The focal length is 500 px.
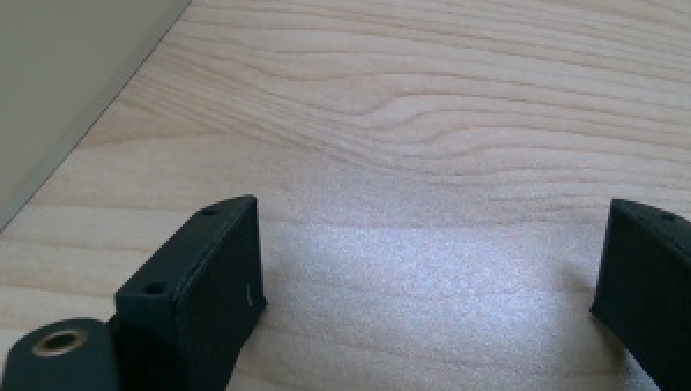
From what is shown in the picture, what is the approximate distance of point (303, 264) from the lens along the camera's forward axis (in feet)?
0.358

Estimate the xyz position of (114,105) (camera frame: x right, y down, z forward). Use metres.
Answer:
(-0.060, -0.024, 0.136)

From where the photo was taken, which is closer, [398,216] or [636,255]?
[636,255]

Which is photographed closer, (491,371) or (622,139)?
(491,371)

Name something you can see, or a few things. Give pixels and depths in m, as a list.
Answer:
- bucket [10,68]: 0.116 m

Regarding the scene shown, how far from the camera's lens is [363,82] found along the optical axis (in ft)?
0.439

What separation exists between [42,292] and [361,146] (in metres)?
0.076

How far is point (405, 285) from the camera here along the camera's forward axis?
10.5 centimetres

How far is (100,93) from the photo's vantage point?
13.9cm

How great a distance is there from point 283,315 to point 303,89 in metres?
0.061

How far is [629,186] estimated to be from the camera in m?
0.113

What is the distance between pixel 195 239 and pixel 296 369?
0.037 metres

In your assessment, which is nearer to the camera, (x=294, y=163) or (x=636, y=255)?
(x=636, y=255)

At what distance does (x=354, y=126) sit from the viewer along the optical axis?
0.416ft

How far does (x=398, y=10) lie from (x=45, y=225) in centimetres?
10.7

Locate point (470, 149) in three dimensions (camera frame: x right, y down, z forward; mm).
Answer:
(31, -11, 121)

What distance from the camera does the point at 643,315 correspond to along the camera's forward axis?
74 mm

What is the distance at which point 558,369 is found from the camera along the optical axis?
0.094 metres
